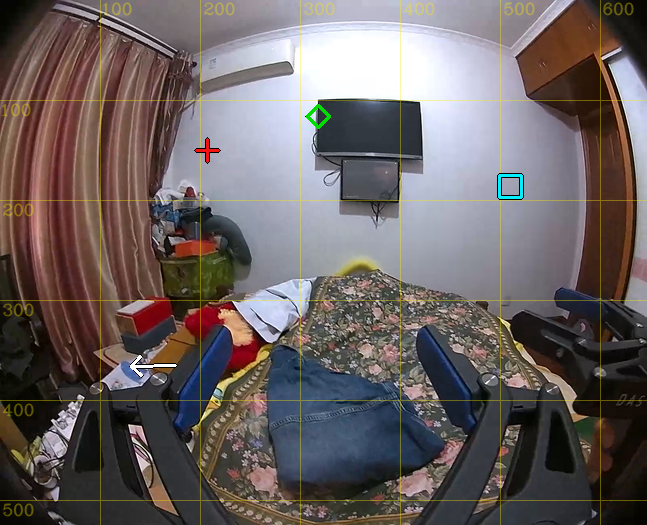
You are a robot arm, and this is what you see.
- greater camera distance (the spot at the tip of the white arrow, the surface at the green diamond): The surface at the green diamond.
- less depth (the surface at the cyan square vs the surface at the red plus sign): The surface at the cyan square.
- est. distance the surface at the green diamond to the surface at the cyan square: 1.59 metres.
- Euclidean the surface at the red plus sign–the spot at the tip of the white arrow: 1.81 metres.
